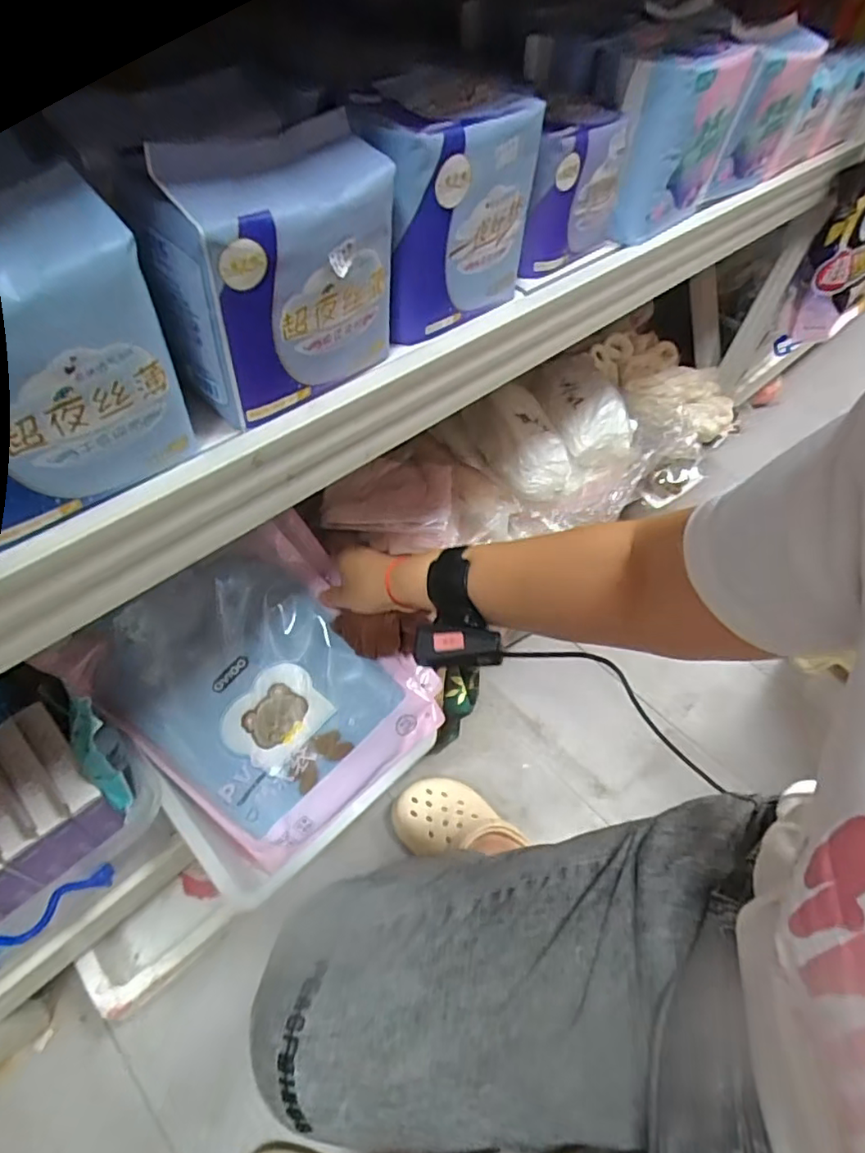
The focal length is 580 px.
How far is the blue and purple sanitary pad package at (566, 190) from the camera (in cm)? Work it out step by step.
Endpoints: (571, 101), (539, 278)
True span ~ 14.1 cm
Span in the image = sqrt((571 - 539)**2 + (278 - 101)**2) = 180 px
Depth = focal length * true span / span in the image = 580 * 14.1 / 180 = 45.4 cm
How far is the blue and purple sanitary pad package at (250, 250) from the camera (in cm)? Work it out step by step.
Endpoints: (260, 138), (260, 424)
True span ~ 15.8 cm
Span in the image = 424 - 138 = 286 px
Depth = focal length * true span / span in the image = 580 * 15.8 / 286 = 32.0 cm
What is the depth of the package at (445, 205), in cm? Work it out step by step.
Endpoints: (424, 67), (424, 341)
True span ~ 18.4 cm
Span in the image = 341 - 67 = 274 px
Depth = focal length * true span / span in the image = 580 * 18.4 / 274 = 38.9 cm
